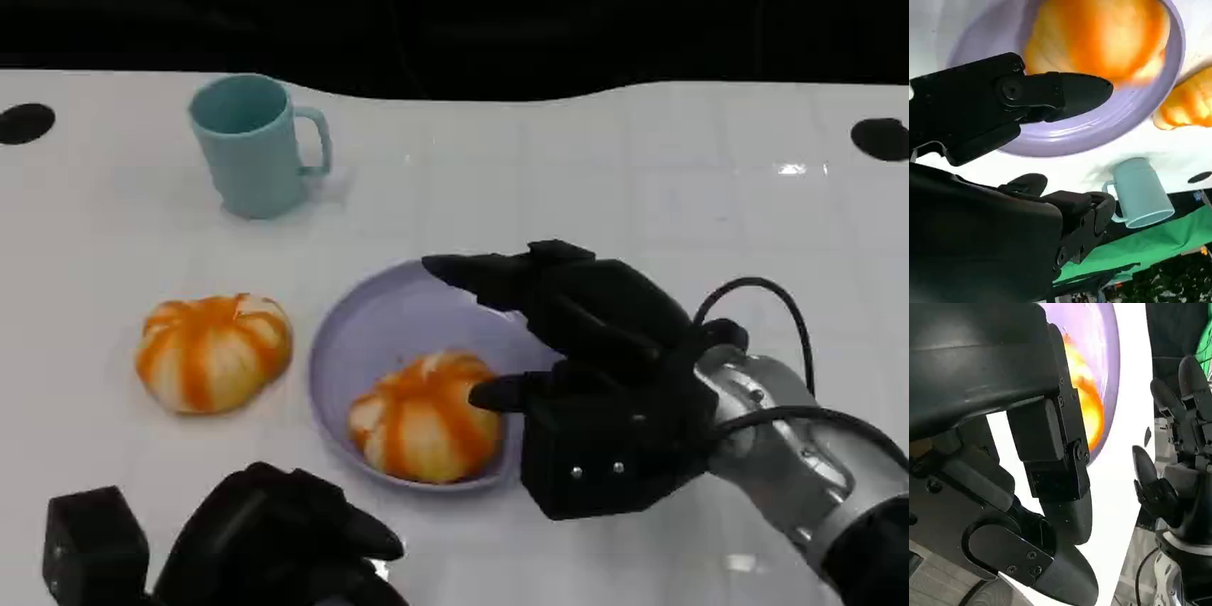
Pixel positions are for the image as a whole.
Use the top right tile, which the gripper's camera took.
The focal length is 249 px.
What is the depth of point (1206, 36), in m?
0.225
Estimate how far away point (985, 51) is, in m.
0.184
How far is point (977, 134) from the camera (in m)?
0.074
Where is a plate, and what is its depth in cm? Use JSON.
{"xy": [1074, 135], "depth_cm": 29.0}
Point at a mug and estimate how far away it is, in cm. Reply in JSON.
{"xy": [1140, 192], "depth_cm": 38.1}
